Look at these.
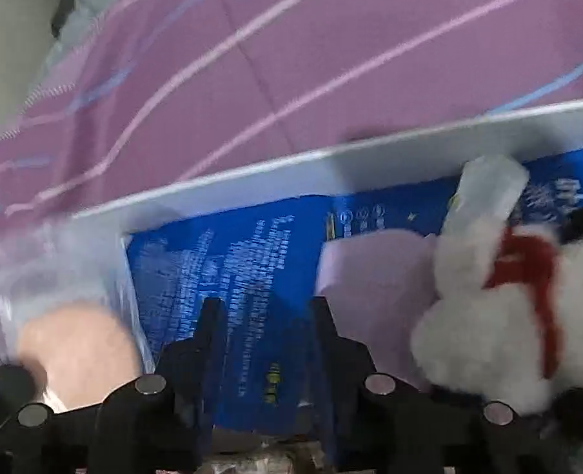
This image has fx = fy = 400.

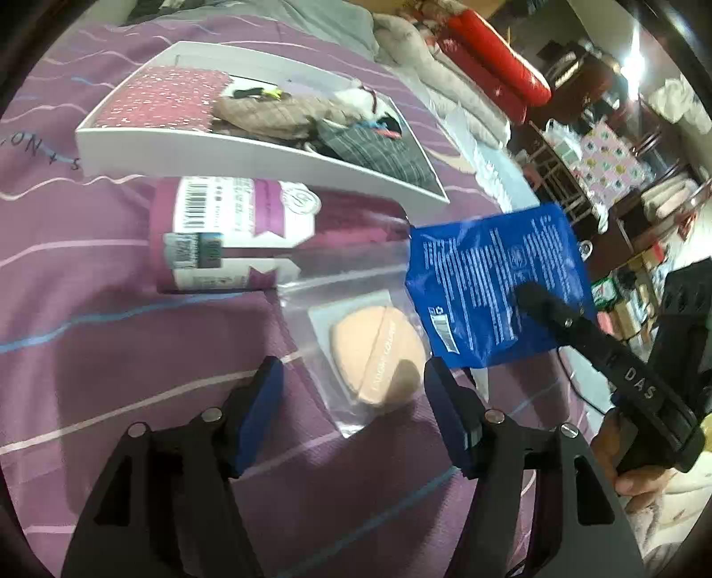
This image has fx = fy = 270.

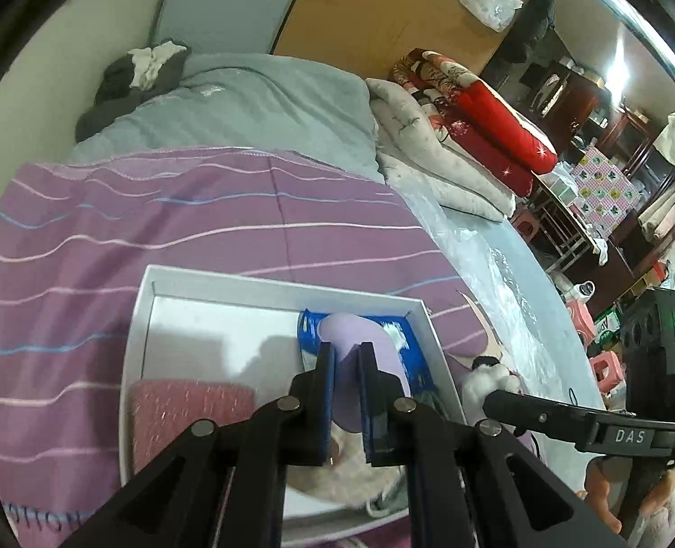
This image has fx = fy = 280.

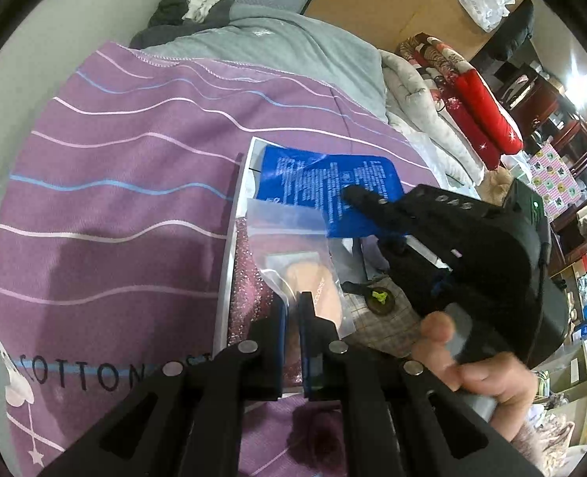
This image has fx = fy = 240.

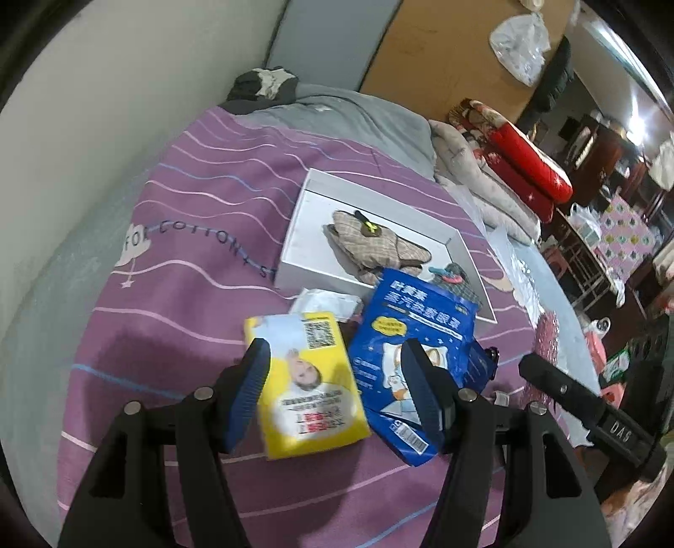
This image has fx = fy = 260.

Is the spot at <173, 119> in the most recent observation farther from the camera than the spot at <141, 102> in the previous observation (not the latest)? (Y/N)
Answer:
Y.
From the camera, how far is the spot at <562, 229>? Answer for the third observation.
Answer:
159.9 centimeters.
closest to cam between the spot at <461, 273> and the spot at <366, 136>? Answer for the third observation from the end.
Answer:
The spot at <461, 273>.
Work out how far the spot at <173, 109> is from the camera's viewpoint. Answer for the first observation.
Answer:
18.9 centimeters.
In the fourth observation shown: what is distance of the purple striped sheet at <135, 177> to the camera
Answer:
13.6 centimeters.
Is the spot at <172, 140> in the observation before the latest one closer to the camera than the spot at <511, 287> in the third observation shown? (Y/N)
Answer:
Y.
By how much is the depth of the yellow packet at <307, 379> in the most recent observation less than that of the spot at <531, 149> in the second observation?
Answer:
162.5 centimeters.
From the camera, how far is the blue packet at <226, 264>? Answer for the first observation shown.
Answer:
17.7 centimeters.
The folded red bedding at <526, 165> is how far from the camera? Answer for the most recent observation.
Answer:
62.8 centimeters.
